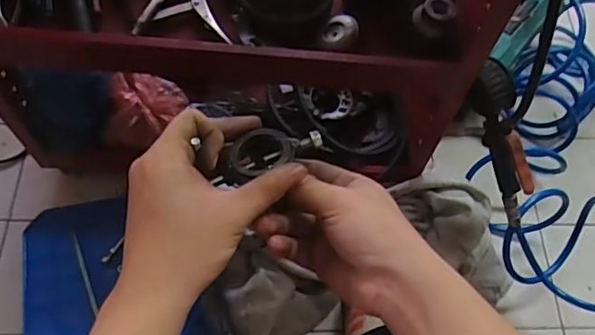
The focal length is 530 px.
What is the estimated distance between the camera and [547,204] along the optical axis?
102.9 centimetres

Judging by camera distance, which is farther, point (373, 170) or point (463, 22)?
point (373, 170)

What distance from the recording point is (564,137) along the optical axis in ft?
3.497

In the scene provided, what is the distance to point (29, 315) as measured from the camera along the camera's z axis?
0.670m

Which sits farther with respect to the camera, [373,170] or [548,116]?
[548,116]

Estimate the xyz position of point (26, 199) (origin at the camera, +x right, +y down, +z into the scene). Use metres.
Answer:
(-0.505, 0.061, 1.013)

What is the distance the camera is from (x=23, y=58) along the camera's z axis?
2.711ft

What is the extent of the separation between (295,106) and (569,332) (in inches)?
25.71

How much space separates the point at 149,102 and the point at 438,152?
0.573 m

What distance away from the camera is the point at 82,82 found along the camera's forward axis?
0.873 meters

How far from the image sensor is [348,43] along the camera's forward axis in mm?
717

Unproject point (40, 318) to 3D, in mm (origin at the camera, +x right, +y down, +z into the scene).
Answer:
(-320, 188, 671)

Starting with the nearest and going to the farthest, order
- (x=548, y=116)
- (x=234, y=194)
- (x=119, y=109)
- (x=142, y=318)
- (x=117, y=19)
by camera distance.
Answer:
(x=142, y=318)
(x=234, y=194)
(x=117, y=19)
(x=119, y=109)
(x=548, y=116)

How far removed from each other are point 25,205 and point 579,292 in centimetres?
106.7

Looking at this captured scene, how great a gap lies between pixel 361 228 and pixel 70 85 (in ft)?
2.223

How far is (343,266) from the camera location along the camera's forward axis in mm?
379

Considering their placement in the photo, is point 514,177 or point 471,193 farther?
point 471,193

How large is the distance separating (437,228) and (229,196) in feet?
2.073

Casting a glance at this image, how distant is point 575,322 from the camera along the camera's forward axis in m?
0.955

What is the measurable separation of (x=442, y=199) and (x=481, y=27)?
1.120 ft

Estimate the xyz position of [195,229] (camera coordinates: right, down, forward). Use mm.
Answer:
(-65, 40, 342)

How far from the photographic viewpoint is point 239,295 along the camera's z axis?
0.858 m

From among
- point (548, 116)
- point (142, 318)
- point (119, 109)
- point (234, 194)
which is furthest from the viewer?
point (548, 116)
